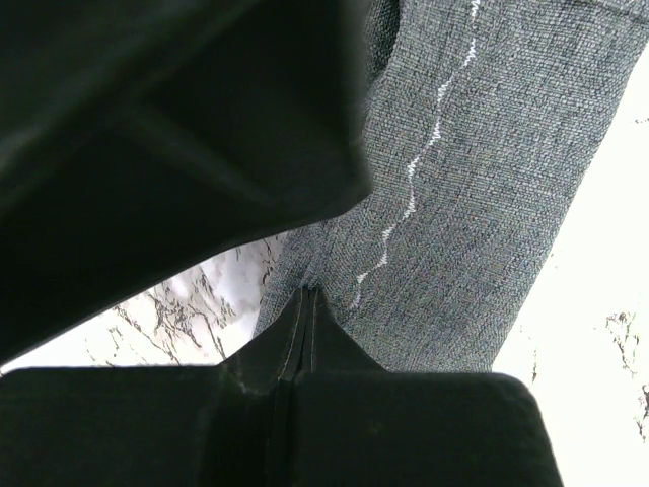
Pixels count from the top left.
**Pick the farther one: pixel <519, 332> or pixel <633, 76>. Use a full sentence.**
Given pixel <519, 332> and pixel <633, 76>, the farther one from the lens is pixel <519, 332>.

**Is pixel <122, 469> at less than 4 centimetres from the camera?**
yes

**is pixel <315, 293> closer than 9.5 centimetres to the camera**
no

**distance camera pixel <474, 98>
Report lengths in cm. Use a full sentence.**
Seen from the camera, pixel <474, 98> lies at a depth of 14.0 centimetres.

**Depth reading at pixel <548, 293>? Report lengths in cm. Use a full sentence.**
The camera is separated from pixel <548, 293> by 15.6 centimetres.

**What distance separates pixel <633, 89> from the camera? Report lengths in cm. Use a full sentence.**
From the viewpoint of this photo, pixel <633, 89> is 13.5 centimetres away.

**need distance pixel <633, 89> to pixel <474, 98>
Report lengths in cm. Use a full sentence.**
Pixel <474, 98> lies at a distance from pixel <633, 89> of about 5.4 centimetres.

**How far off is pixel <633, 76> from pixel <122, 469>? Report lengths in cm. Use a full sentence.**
Taking depth into account, pixel <122, 469> and pixel <633, 76> are 17.6 centimetres apart.

